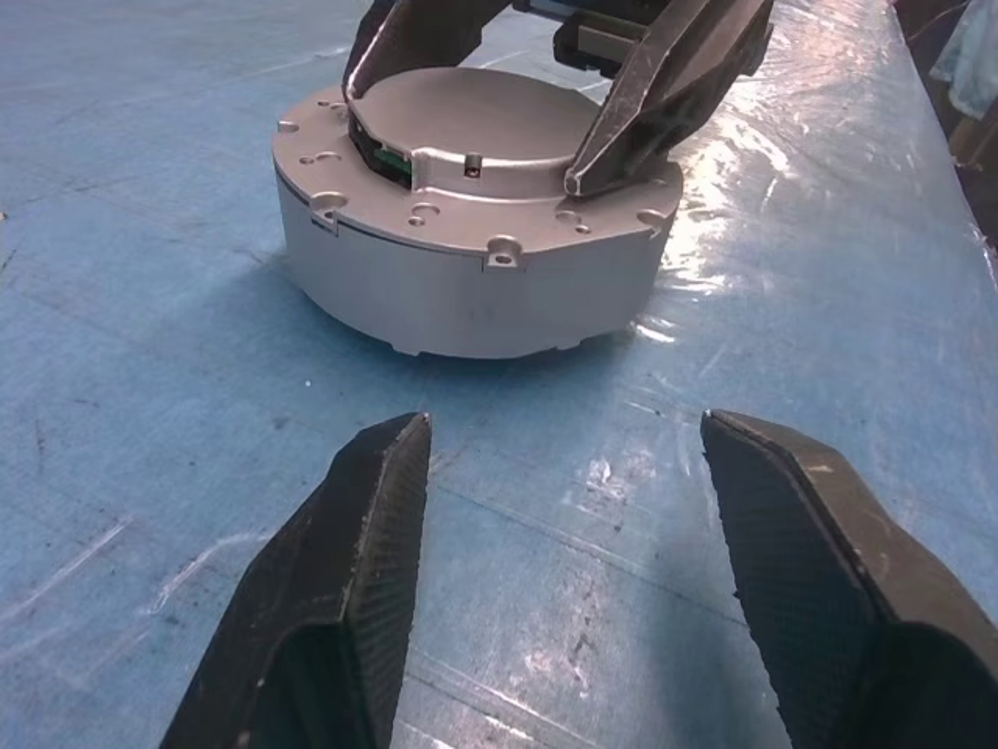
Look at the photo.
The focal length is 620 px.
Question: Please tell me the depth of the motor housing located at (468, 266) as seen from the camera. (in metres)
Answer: About 0.109 m from the camera.

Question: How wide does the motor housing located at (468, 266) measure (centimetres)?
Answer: Approximately 7.9 cm.

